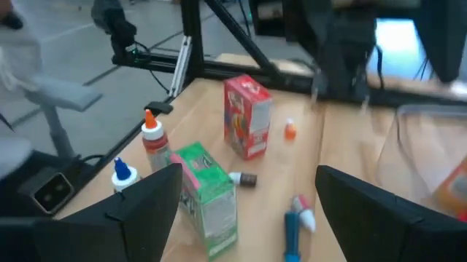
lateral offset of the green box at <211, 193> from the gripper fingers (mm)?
28 to the left
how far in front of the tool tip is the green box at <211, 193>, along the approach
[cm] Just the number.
8
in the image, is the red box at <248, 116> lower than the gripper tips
no
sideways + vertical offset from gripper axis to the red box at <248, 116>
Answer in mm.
13 to the right and 43 down
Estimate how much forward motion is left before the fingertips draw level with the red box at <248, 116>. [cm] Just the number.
23
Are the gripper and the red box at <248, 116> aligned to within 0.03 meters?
no
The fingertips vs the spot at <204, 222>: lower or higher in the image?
higher
